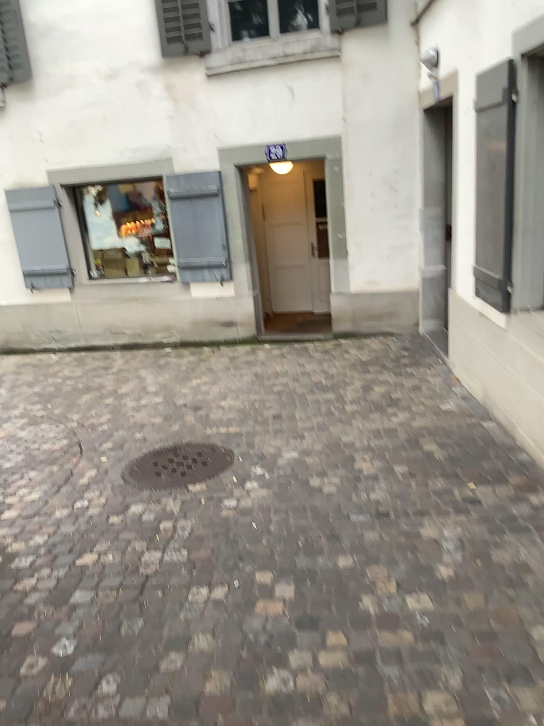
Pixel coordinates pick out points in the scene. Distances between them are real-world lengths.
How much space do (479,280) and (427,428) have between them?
107cm

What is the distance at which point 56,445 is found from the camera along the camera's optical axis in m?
4.52

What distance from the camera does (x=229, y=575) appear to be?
2.61m

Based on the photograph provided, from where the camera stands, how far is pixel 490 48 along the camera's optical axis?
3750 millimetres

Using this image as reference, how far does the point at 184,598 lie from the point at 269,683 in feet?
2.04

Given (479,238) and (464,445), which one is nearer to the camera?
(464,445)

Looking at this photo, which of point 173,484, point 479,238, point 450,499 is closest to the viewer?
point 450,499

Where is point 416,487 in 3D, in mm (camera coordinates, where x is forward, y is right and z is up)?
(3197, 773, -703)

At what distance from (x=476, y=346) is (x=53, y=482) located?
3099 millimetres

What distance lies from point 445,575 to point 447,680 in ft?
1.84

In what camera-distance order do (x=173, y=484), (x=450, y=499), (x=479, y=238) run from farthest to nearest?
(x=479, y=238) → (x=173, y=484) → (x=450, y=499)

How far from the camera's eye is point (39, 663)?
2.21 m

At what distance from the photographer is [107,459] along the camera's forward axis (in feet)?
13.5

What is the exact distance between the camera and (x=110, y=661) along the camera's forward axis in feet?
7.14

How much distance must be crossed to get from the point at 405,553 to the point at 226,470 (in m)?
1.38

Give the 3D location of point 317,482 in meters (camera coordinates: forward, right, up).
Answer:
(3.40, 0.26, -0.72)

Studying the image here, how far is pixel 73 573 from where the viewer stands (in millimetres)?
2789

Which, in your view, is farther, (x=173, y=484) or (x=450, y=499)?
(x=173, y=484)

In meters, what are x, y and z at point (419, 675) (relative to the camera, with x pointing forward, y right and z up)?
(1.93, 0.48, -1.02)

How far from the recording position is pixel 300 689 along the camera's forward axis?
6.37 feet

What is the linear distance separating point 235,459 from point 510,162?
95.9 inches

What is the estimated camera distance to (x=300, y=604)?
236cm
